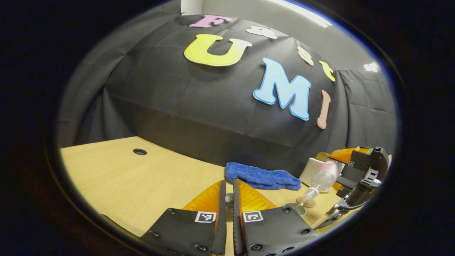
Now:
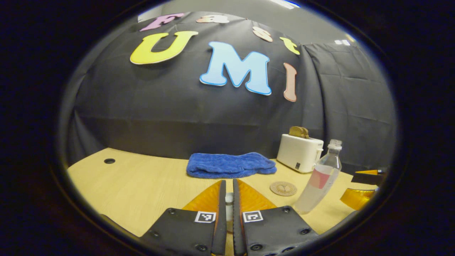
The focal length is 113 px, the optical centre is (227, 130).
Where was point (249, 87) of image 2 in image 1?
[292, 110]
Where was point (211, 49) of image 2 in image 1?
[264, 65]
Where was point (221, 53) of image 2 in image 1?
[272, 71]
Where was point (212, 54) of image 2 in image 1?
[265, 71]
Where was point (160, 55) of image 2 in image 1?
[218, 59]
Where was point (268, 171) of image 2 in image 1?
[294, 188]
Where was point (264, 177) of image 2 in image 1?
[290, 191]
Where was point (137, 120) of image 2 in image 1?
[181, 118]
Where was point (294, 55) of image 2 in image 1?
[330, 82]
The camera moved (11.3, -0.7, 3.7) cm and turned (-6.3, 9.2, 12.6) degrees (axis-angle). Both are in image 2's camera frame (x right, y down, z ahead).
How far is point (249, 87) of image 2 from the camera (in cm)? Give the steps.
In image 1: (292, 110)
Lens distortion: too large to triangulate
Estimated depth ≈ 53.0 cm
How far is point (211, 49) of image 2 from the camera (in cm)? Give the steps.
In image 1: (264, 65)
Lens distortion: too large to triangulate
Estimated depth ≈ 45.4 cm
